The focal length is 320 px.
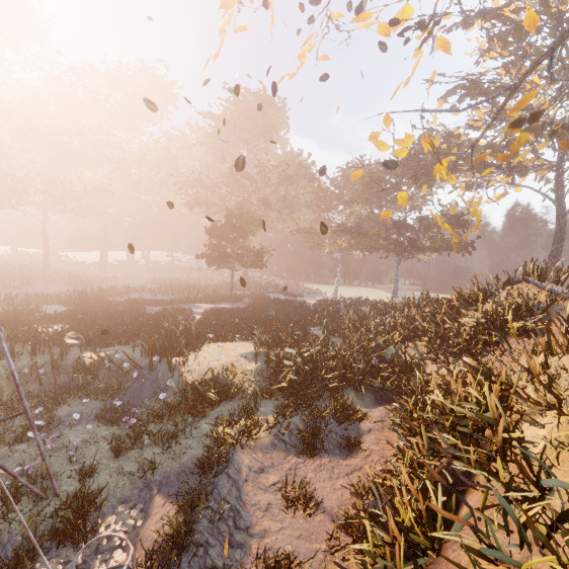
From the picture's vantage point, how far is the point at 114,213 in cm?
7385

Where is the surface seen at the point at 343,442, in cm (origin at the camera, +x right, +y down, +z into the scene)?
(178, 474, 968)

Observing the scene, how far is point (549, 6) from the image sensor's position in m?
24.0

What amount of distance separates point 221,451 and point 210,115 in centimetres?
4300

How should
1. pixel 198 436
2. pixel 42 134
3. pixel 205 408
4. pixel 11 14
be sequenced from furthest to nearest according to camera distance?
pixel 11 14
pixel 42 134
pixel 205 408
pixel 198 436

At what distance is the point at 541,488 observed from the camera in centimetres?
468

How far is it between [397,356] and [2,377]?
15.1 meters

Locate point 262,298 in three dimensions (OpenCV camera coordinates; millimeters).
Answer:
(-2267, 1411, 33938)

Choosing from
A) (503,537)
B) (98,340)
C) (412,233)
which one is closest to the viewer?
(503,537)

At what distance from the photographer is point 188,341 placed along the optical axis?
1603cm

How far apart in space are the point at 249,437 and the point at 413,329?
33.2 feet

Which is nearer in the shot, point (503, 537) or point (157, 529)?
point (503, 537)

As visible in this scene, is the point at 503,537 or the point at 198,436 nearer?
the point at 503,537

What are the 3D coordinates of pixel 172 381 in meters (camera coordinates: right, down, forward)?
(-4.03, 3.48, 11.69)

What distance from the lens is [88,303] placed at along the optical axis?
88.8ft

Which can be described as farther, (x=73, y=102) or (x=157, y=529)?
(x=73, y=102)

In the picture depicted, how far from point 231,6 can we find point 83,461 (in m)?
14.2

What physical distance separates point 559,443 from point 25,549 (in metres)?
9.23

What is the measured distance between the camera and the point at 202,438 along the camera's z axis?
916 centimetres

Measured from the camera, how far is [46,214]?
47.8 m

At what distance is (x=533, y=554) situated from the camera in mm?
3781

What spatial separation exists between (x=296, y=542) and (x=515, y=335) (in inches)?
331

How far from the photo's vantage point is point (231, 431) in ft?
29.0
